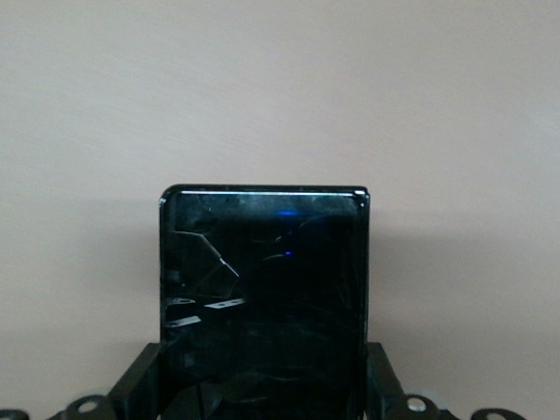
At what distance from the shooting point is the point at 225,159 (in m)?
0.197

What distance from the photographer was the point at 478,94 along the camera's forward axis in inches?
7.93

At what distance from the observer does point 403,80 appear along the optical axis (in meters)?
0.199

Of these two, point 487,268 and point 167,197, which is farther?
point 487,268

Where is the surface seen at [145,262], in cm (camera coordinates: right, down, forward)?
(-6.6, 2.6, 19.9)

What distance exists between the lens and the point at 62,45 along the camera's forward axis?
7.43 inches

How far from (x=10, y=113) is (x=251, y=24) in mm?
121

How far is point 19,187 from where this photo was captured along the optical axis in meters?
0.192

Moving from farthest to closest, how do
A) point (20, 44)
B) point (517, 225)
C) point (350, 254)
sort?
1. point (517, 225)
2. point (20, 44)
3. point (350, 254)

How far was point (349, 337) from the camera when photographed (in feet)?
0.432

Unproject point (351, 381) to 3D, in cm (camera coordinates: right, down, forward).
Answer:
(2.4, 5.7, 13.2)

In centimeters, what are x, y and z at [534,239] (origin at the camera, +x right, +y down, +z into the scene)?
(13.5, 1.5, 21.0)

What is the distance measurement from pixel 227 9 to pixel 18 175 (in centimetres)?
12.7

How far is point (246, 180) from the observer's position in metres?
0.198

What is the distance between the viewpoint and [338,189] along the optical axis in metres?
0.131

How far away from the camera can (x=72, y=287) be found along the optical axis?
0.197 meters

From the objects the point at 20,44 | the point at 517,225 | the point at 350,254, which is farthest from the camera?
the point at 517,225

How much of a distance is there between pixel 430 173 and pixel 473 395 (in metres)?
0.123

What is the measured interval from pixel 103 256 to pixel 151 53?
0.101m

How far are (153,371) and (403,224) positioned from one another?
0.134 meters

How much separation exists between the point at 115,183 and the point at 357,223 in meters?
0.124

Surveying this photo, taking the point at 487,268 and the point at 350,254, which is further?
the point at 487,268

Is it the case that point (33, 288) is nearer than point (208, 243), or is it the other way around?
point (208, 243)
